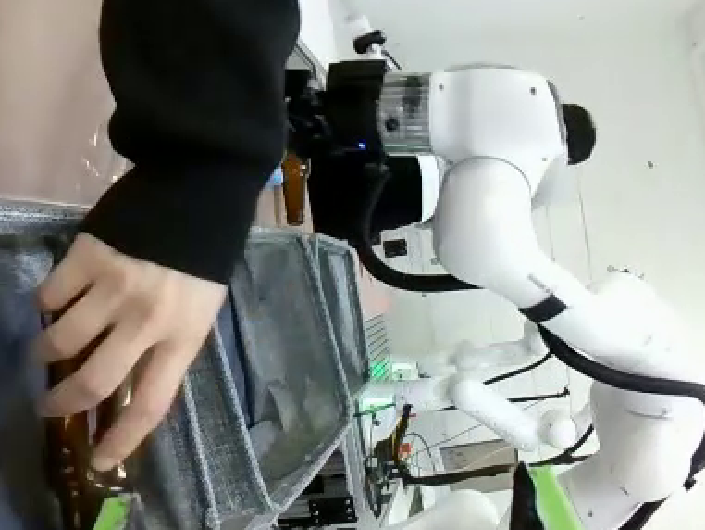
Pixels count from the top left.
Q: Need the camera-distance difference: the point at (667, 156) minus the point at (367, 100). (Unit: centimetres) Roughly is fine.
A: 246 cm
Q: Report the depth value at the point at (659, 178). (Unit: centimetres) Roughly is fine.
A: 313 cm
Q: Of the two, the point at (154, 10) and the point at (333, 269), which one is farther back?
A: the point at (333, 269)
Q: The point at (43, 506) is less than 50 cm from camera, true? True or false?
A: true
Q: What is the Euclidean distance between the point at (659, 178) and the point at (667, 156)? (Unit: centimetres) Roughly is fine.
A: 12 cm
